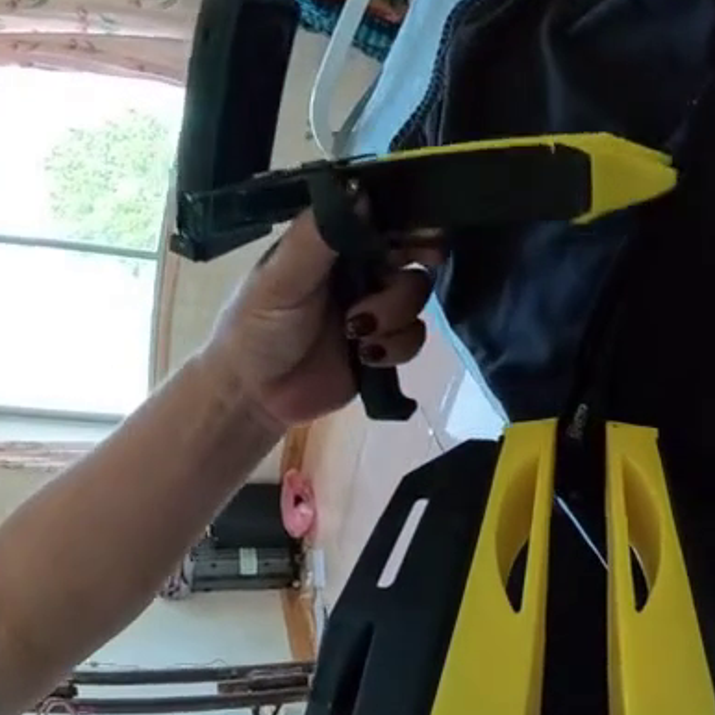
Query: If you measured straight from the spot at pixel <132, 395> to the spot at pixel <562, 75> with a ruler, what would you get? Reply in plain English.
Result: The spot at pixel <132, 395> and the spot at pixel <562, 75> are 480.5cm apart.
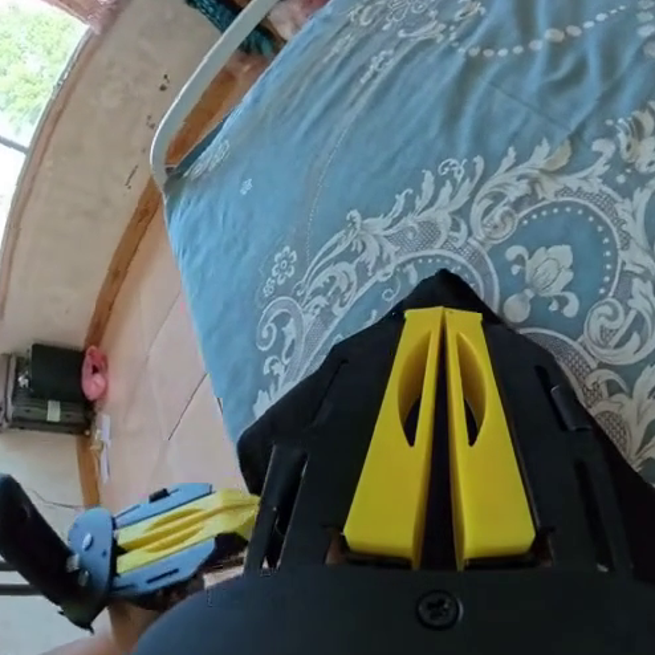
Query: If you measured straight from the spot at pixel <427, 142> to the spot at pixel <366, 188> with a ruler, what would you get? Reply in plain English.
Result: The spot at pixel <427, 142> and the spot at pixel <366, 188> are 9.2cm apart.
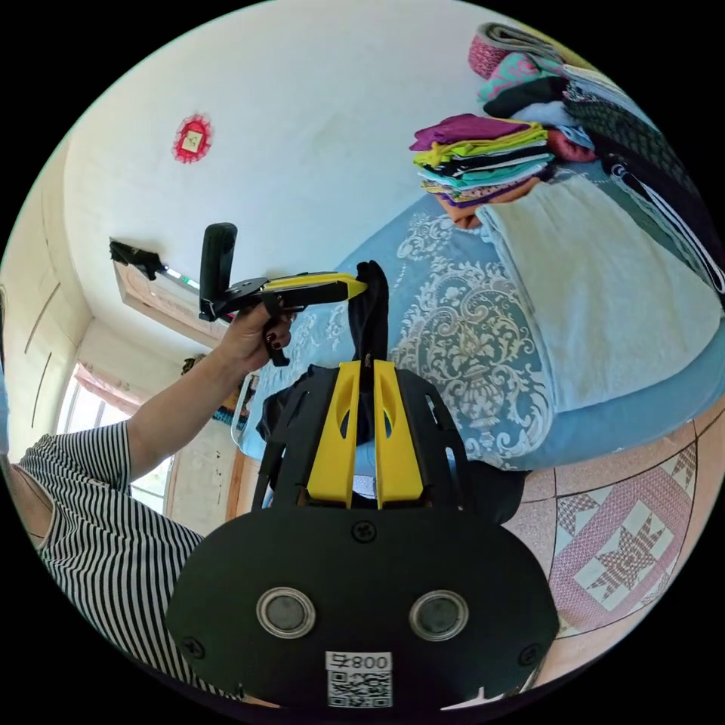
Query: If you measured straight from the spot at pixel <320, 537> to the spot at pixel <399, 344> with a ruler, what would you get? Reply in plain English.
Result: The spot at pixel <320, 537> and the spot at pixel <399, 344> are 64.0cm apart.
